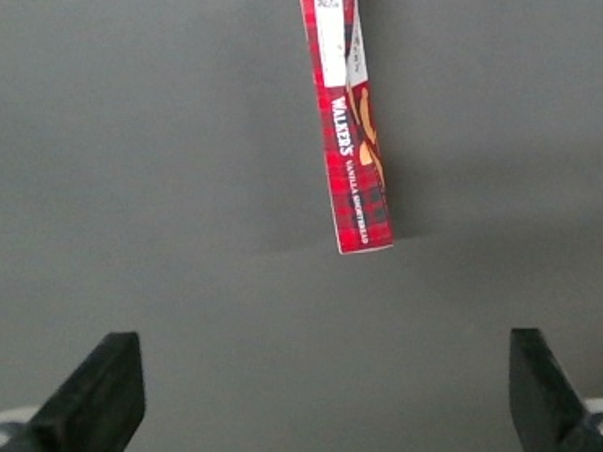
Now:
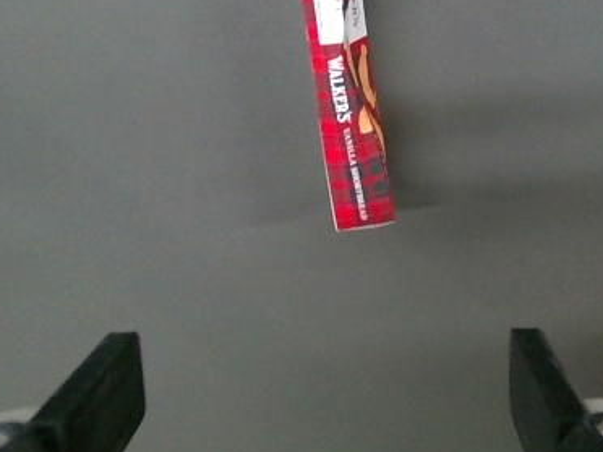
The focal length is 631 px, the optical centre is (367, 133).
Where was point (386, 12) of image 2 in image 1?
[385, 59]
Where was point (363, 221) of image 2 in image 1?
[364, 244]
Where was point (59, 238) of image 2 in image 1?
[87, 267]
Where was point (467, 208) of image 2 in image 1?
[461, 236]
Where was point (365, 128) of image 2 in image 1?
[365, 160]
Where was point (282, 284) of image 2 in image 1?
[291, 309]
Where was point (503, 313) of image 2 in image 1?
[497, 336]
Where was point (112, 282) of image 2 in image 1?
[134, 308]
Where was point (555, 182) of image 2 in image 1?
[541, 211]
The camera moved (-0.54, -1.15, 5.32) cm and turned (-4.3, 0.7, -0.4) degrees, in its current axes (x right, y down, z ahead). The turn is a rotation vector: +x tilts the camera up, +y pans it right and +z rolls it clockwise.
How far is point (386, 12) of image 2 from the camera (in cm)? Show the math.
Same point in image 1: (385, 59)
Lens distortion: small
Without the rotation = (385, 59) rotated by (4.3, -0.7, 0.4) degrees = (378, 11)
Disparity in x = 378 - 386 = -8 px, too small to triangulate
Depth ≈ 49.2 cm
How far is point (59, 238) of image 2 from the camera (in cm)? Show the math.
Same point in image 1: (87, 267)
Lens distortion: small
Without the rotation = (87, 267) rotated by (4.3, -0.7, 0.4) degrees = (81, 217)
Disparity in x = 81 - 59 = 22 px
Pixels from centre = 81 - 367 = -286 px
Depth = (focal length * move right - pixels from centre * move ahead) / disparity = (631 * (-0.54) - (-286) * 5.32) / 22 = (-340.74 - (-1521.52)) / 22 = 1180.78 / 22 = 53.7 cm
